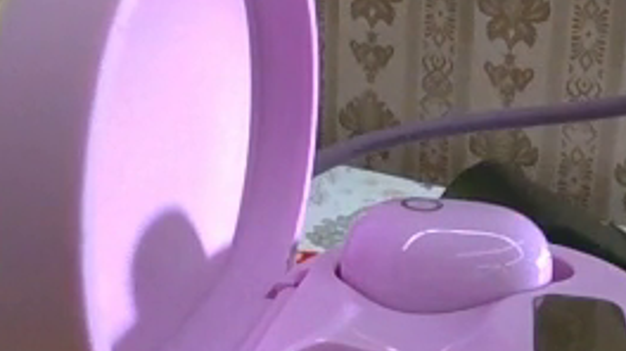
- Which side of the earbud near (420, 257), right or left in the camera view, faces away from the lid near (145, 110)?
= right
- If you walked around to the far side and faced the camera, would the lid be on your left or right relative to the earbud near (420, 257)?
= right
